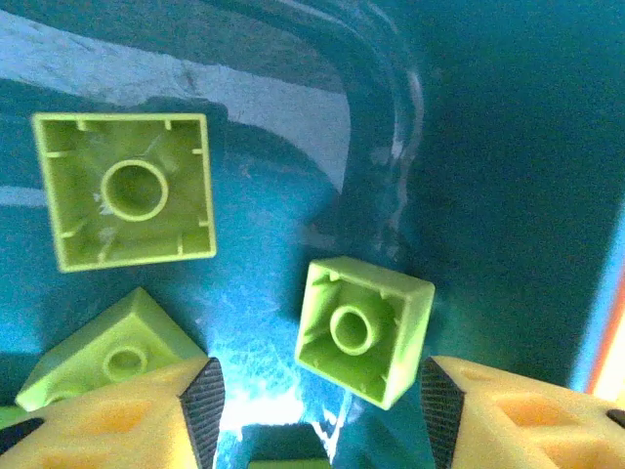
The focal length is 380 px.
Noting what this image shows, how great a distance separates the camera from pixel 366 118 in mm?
110

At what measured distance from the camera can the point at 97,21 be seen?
8.8cm

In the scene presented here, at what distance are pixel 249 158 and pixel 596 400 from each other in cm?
9.4

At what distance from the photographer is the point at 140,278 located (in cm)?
10.6

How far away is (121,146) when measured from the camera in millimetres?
95

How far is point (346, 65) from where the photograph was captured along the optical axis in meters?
0.10

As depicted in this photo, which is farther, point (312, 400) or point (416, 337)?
point (312, 400)

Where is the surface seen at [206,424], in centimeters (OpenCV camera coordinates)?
(-2.4, 4.1, 8.2)

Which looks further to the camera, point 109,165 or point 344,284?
point 344,284

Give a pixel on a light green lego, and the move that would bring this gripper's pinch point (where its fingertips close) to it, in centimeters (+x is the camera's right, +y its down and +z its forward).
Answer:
(363,329), offset (1.2, -0.6, 1.9)

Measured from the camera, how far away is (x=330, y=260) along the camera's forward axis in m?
0.12

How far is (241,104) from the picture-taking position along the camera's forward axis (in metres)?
0.10

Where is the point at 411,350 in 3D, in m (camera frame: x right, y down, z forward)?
(0.027, 0.032, 0.106)

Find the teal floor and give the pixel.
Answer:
(488,147)

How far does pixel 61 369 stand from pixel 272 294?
0.189ft

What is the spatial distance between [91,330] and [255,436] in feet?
0.22

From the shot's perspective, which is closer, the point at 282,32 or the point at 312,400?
the point at 282,32

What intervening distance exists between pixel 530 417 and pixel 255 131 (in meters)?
0.09

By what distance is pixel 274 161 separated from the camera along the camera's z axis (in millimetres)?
110
